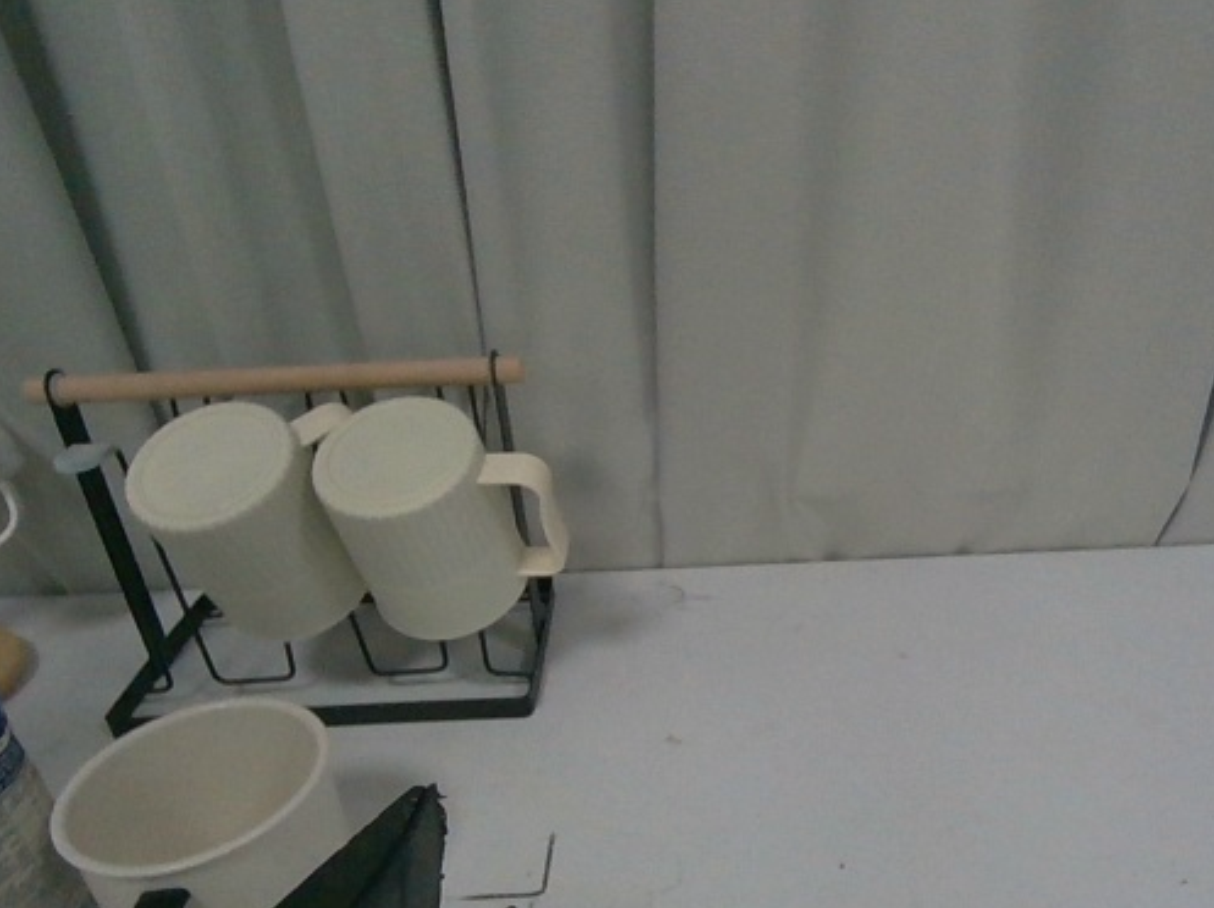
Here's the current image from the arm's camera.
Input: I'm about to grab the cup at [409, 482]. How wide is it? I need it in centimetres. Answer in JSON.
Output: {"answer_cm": 9.4}
